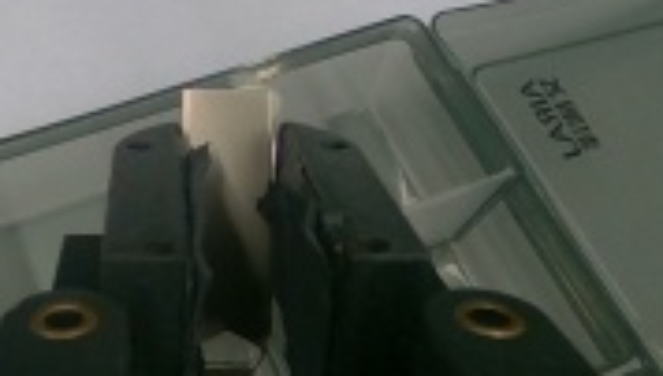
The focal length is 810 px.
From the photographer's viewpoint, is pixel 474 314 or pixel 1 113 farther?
pixel 1 113

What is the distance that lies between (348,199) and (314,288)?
0.010m

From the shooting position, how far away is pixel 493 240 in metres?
0.224

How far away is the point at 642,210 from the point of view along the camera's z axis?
248 millimetres

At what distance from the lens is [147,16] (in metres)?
0.250

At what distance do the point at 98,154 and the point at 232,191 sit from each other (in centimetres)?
11.1

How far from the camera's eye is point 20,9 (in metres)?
0.240

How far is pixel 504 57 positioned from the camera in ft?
0.814

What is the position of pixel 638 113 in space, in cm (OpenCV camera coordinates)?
(8.9, -2.3, 26.4)

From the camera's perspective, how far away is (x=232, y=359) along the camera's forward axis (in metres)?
0.096

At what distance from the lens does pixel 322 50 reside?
8.32 inches

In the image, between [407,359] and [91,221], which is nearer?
[407,359]

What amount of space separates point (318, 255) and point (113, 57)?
7.10 inches

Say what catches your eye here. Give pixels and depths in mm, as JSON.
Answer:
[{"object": "small pale divider plate", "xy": [232, 135], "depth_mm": 100}]

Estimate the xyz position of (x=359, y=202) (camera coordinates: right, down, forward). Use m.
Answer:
(0.002, 0.001, 0.083)

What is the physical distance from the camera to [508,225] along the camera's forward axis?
22.0 centimetres

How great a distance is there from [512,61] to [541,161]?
0.032 meters
